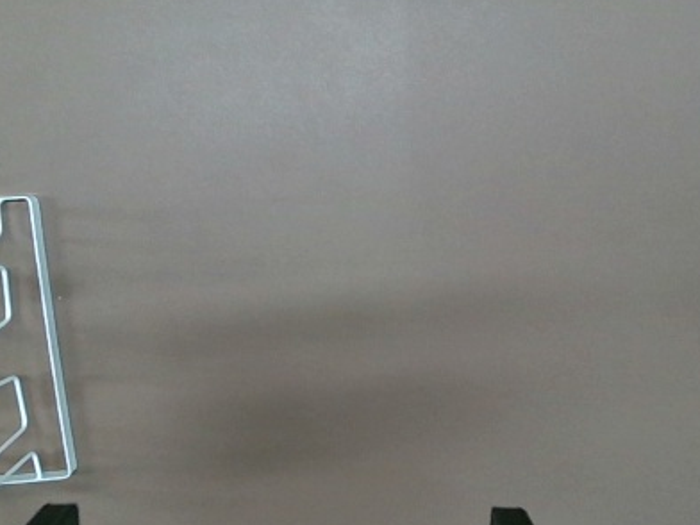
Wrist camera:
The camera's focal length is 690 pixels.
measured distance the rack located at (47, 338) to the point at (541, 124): 41.5 centimetres
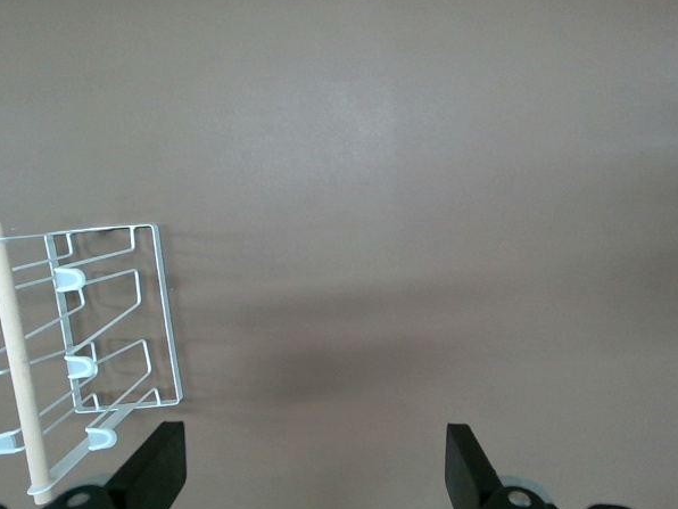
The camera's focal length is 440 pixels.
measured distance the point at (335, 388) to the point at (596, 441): 34.8 centimetres
